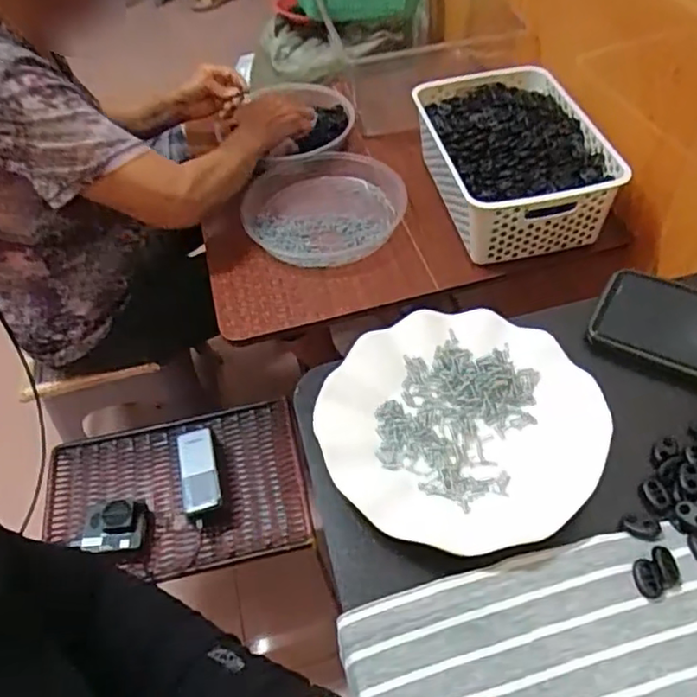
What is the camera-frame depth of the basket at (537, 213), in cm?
89.7
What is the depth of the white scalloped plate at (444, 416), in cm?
42.7
